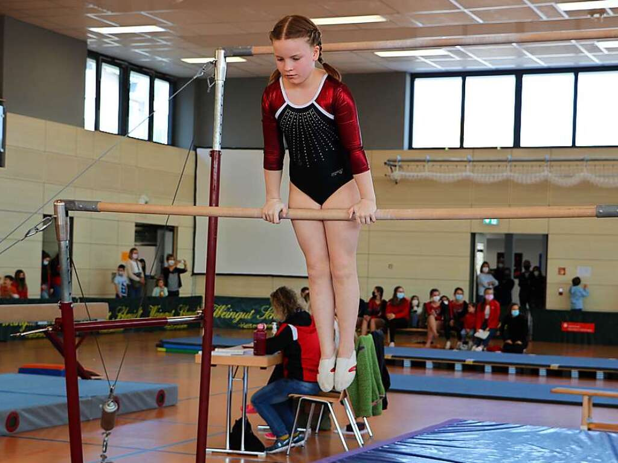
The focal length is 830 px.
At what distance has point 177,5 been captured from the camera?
54.8 ft

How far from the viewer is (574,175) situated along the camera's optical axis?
20.4 meters

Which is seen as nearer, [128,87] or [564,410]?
[564,410]

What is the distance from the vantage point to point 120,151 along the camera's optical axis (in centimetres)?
2123

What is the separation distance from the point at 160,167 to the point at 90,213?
10.8 ft

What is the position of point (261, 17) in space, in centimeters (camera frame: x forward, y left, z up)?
(1725, 99, 443)

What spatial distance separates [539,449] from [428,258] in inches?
632

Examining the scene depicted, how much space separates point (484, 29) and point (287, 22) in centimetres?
1455

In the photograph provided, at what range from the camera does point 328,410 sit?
372 inches

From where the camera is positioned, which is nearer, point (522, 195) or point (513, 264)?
point (522, 195)

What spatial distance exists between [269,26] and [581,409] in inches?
421

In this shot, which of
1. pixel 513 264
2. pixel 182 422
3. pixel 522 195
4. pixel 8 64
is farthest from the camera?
pixel 513 264

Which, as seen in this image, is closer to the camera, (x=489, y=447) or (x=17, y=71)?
(x=489, y=447)

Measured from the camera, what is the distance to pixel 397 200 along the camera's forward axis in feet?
73.8

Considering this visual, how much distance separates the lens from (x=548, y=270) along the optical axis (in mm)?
21362

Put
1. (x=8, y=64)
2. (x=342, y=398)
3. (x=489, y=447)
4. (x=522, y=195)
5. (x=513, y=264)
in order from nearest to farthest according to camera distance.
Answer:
(x=489, y=447)
(x=342, y=398)
(x=8, y=64)
(x=522, y=195)
(x=513, y=264)

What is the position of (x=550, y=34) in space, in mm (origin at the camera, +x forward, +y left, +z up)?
(4852, -1401, 1148)

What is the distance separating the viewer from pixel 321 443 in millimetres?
8664

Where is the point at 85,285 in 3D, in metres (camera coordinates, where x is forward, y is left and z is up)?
(20.20, 5.41, -1.30)

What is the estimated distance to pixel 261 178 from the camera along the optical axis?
901 inches

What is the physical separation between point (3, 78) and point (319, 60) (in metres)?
15.3

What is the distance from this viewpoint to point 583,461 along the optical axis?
5.90 metres

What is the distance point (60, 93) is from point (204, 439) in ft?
50.2
